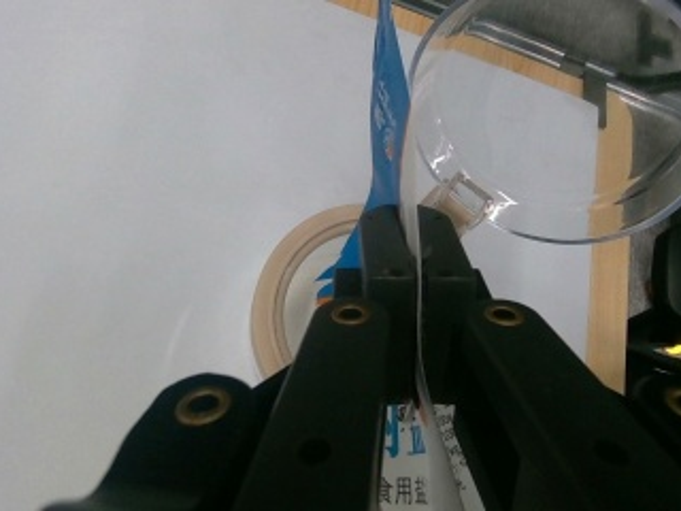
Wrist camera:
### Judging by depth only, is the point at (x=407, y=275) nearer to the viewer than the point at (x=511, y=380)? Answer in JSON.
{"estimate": false}

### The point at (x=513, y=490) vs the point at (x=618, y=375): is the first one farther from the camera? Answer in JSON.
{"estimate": false}

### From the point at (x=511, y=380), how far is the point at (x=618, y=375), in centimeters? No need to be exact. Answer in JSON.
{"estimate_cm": 27}

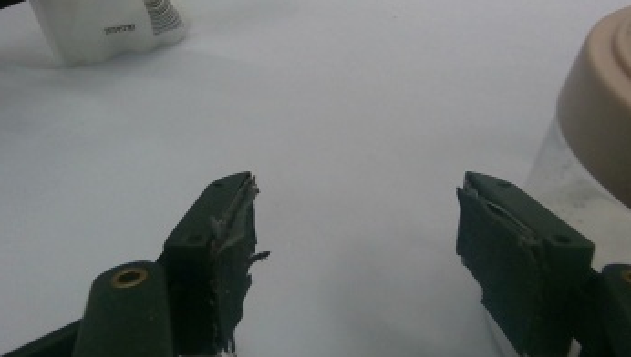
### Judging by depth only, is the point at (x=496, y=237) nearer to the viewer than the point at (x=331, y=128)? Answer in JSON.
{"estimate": true}

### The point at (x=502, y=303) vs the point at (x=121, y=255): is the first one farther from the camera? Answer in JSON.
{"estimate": false}

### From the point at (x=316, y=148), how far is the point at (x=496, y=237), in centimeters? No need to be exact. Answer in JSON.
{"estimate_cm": 14}

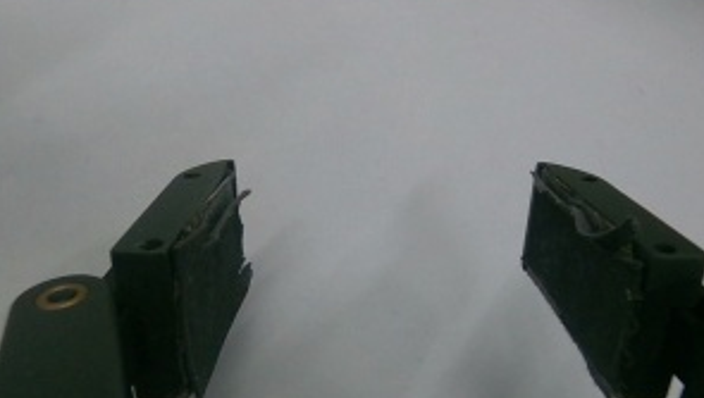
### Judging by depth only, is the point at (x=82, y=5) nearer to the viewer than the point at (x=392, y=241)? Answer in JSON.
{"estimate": false}

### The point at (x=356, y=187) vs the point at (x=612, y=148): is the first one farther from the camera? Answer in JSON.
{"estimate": false}

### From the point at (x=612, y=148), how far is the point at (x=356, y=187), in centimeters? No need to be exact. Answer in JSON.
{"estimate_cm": 9}

